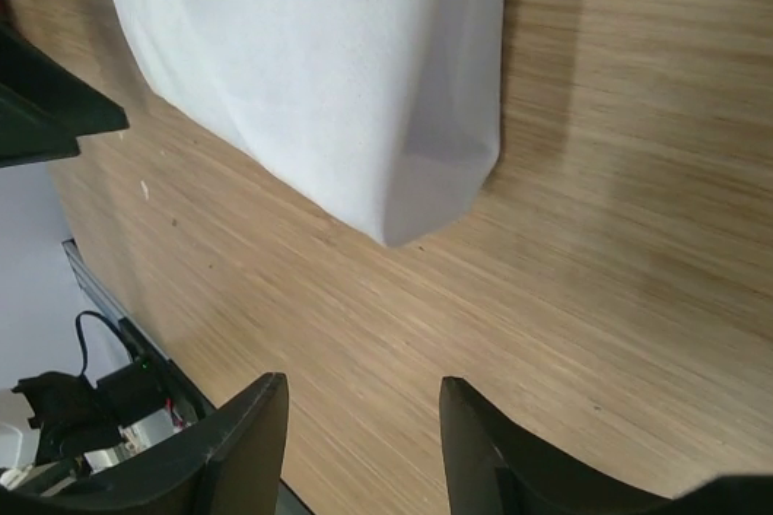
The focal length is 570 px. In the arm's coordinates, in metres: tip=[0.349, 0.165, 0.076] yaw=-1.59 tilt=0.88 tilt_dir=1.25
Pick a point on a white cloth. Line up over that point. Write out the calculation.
White cloth: at (350, 79)
Spot straight below the gripper: (510, 297)
Error right in the image ≈ -0.030 m
Error up in the image ≈ 0.066 m
Image right, in the arm's axes = (cos(yaw), sin(yaw)) = (cos(-1.59), sin(-1.59)) = (-0.019, -1.000)
Image up, in the arm's axes = (-sin(yaw), cos(yaw)) = (1.000, -0.019)
Move = error right × image right + error up × image up = -0.030 × (-0.019, -1.000) + 0.066 × (1.000, -0.019) = (0.067, 0.029) m
Target = tip + move = (0.349, 0.165) + (0.067, 0.029) = (0.416, 0.194) m
Length of the move = √(0.067² + 0.029²) = 0.073 m
Lined up to begin with (within 0.02 m)? 0.073 ≥ 0.02, so no
